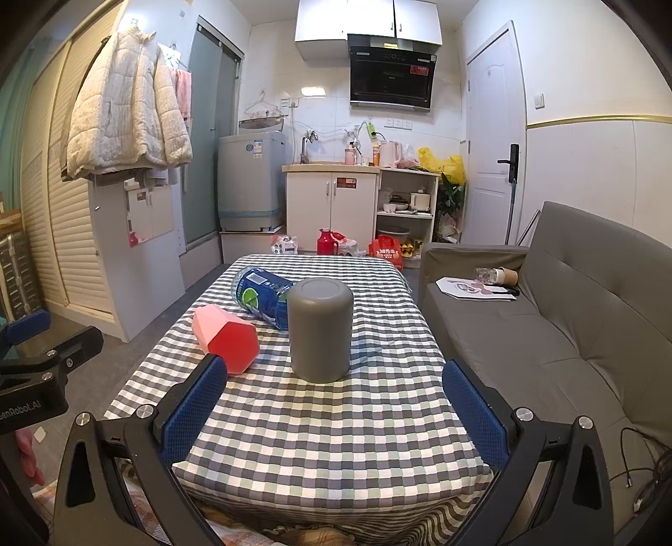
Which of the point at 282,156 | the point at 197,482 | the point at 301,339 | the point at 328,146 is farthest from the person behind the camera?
the point at 328,146

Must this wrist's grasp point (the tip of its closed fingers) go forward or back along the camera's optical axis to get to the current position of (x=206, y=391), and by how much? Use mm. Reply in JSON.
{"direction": "back", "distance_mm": 45}

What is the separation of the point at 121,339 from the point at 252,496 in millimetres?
1396

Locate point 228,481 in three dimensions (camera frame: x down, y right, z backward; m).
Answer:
(0.163, -0.088, -0.151)

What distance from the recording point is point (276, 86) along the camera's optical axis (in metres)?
1.93

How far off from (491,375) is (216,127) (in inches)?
94.67

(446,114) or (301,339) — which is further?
(446,114)

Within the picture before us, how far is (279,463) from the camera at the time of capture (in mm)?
176

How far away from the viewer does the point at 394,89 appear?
1.77 metres

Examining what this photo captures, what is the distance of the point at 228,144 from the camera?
1721 mm

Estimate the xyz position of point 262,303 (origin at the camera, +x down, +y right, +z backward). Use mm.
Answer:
(29, -103, -351)

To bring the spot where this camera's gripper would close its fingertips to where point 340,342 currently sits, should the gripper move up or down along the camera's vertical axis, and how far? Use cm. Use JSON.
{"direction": "down", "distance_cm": 2.6}

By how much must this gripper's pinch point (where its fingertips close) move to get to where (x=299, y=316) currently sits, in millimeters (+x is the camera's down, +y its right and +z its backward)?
(-3, -37, -121)

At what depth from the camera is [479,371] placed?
0.56 meters

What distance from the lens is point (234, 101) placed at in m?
1.93

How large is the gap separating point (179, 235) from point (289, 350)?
5.239 feet

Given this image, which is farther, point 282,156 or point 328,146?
point 328,146

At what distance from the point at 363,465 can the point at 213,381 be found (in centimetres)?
16.0

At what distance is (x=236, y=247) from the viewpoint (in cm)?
206.6

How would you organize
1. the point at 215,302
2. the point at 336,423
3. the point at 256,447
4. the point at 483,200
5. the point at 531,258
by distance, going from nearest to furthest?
the point at 256,447 < the point at 336,423 < the point at 215,302 < the point at 531,258 < the point at 483,200

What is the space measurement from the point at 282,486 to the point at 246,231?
2053 mm

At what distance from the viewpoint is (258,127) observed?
2.04 metres

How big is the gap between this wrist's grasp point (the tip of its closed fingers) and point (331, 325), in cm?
12.0

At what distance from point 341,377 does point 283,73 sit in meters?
2.70

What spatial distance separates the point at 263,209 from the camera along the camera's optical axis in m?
1.93

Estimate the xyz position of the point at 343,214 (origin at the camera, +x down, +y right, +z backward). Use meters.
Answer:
(-0.532, 0.056, -1.985)

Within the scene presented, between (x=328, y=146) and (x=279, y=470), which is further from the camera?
(x=328, y=146)
